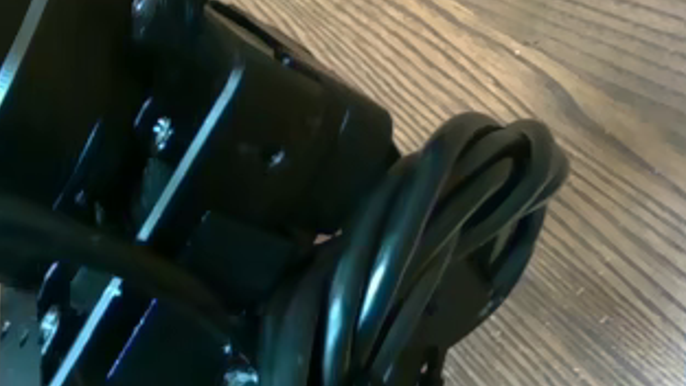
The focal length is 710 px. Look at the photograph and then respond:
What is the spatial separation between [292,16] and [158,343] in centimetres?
30.8

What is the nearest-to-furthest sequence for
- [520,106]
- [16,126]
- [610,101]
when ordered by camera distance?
[16,126] < [610,101] < [520,106]

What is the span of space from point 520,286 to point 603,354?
0.124 feet

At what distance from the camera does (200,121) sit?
10.0 centimetres

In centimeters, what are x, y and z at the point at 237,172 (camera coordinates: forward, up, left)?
(10.0, 0.3, 1.5)

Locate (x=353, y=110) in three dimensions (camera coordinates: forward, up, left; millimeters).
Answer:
(109, 13, -2)

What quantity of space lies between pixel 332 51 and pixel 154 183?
272 millimetres

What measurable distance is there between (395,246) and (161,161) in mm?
36

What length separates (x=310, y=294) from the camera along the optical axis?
0.310 feet

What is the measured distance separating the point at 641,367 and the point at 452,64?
0.488 ft

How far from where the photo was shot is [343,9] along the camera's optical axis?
1.214 ft

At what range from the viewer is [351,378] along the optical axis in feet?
0.29

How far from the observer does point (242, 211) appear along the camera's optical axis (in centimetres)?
10.2

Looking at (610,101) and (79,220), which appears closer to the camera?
(79,220)

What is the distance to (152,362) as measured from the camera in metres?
0.11

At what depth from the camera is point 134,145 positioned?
105 mm

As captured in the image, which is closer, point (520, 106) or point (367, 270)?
point (367, 270)

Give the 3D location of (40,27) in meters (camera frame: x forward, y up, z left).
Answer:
(0.096, 0.023, 0.042)

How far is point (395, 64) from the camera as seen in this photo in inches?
13.34

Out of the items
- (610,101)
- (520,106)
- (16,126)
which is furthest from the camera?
(520,106)

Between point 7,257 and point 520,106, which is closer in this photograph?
point 7,257

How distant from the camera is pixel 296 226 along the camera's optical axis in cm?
10.7
